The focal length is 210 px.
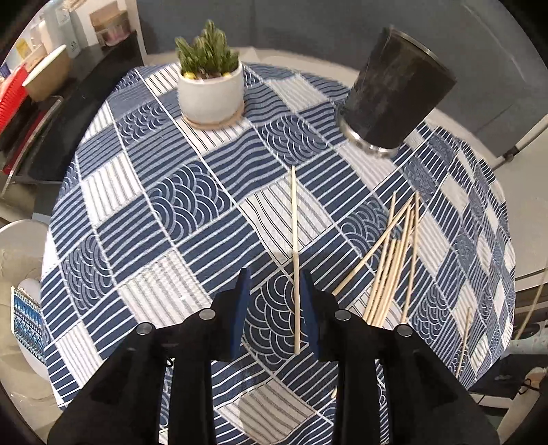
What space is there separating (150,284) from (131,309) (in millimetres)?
34

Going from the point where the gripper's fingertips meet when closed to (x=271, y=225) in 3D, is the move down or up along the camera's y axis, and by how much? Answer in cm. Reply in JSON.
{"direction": "up", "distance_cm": 3.3}

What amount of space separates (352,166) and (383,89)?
0.107 meters

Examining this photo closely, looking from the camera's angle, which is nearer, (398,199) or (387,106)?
(387,106)

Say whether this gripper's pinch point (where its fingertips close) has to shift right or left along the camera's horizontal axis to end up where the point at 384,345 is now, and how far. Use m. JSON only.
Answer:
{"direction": "right", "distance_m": 0.045}

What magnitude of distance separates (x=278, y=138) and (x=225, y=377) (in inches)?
10.30

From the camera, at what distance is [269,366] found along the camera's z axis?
16.0 centimetres

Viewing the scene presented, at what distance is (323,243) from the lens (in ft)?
0.678

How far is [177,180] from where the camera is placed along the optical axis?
0.662ft

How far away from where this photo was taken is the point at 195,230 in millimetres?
189

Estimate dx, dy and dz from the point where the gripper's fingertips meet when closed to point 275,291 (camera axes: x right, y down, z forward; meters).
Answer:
(0.002, 0.027, 0.054)

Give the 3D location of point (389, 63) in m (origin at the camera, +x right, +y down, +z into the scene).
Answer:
(0.123, -0.168, 0.148)

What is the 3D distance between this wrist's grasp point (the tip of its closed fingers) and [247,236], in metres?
0.073

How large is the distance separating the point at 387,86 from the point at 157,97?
30.6 centimetres

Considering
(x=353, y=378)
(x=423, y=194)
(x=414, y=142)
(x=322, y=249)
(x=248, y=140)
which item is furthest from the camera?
(x=414, y=142)

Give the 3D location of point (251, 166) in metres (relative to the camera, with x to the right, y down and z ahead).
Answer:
(-0.023, -0.061, 0.220)

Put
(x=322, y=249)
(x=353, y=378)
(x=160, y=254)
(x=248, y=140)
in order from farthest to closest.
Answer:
(x=248, y=140), (x=322, y=249), (x=160, y=254), (x=353, y=378)

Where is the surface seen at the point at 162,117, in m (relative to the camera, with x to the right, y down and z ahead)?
(-0.145, -0.139, 0.225)

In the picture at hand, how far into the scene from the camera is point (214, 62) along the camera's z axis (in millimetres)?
160

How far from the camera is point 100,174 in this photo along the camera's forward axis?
0.618 feet

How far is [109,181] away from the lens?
0.616 feet

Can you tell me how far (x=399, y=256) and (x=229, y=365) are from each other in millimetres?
216

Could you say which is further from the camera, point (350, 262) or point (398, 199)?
point (398, 199)

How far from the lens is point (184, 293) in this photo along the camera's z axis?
17.0 centimetres

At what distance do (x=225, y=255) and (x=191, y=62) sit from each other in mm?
195

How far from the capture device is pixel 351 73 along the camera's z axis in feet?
1.116
